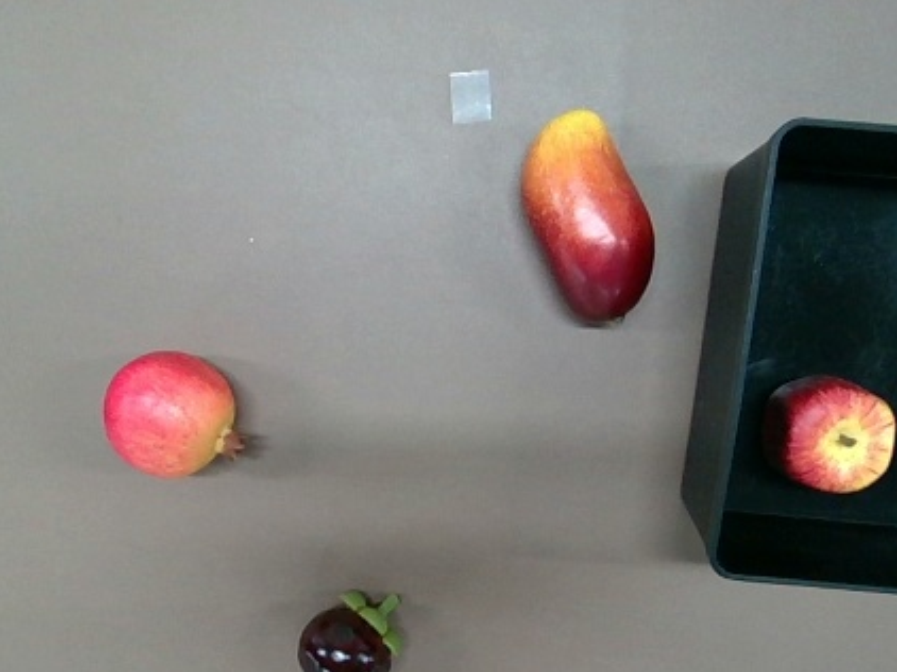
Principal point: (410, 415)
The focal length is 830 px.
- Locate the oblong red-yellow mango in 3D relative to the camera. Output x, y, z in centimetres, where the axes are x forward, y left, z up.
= 45.7, -10.0, 11.2
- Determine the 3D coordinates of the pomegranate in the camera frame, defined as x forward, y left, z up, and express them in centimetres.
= 47.7, 13.9, 0.1
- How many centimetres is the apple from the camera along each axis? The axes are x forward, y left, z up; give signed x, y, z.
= 46.1, -23.7, -1.1
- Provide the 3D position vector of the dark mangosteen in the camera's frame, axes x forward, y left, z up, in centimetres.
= 51.9, 4.0, -14.5
